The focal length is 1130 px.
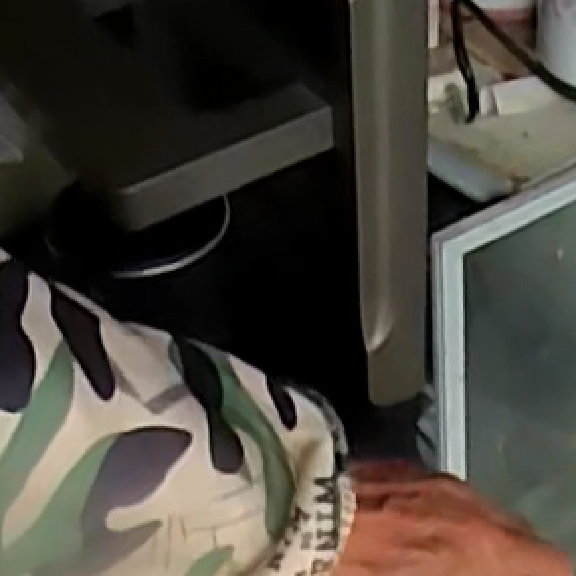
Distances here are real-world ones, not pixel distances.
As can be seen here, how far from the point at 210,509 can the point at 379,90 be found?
0.932ft

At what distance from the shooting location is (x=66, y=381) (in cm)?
39.4

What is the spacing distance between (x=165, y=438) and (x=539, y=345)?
616 mm

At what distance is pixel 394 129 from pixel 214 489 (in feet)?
0.94

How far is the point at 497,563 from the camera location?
0.47 meters

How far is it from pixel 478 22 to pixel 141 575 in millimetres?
711

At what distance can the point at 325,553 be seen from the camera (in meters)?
0.43

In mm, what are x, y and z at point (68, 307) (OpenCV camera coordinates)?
(-80, 7, 413)

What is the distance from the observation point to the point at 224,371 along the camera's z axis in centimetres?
46.4

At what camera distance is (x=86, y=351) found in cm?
40.2

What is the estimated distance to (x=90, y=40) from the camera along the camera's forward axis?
29.66 inches

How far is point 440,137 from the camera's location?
3.160ft

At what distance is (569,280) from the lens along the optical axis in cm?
118.8

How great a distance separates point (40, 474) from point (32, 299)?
60 millimetres

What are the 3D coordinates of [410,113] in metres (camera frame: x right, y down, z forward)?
(0.069, -0.099, 0.631)

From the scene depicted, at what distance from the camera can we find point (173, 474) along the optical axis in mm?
411

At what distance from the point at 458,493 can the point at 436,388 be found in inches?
18.70

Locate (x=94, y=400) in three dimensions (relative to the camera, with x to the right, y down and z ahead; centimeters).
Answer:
(-6.7, 3.9, 39.5)
